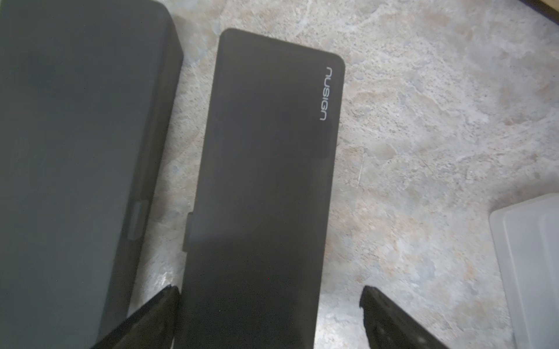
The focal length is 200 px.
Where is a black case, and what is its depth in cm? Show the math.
Pixel: (257, 223)
Edge pixels: (197, 188), (329, 203)
Size in pixels = sqrt((329 - 197)^2 + (203 - 188)^2) = 133 px
Actual size ≈ 6.6 cm
Depth = focal length * actual size / size in pixels = 200 * 6.6 / 133 = 9.9 cm
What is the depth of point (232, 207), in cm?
9.3
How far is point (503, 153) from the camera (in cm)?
14.6
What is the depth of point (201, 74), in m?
0.117
